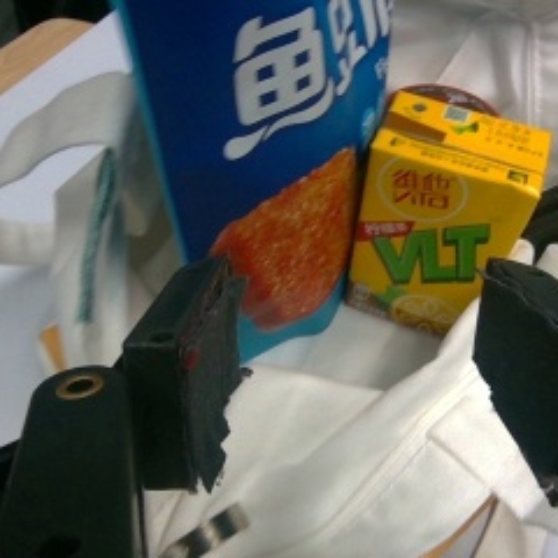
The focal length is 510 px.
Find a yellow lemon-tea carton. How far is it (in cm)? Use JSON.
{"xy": [447, 222], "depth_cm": 20.1}
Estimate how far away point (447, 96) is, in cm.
26.0
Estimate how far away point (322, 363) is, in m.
0.250
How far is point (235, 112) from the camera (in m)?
0.142
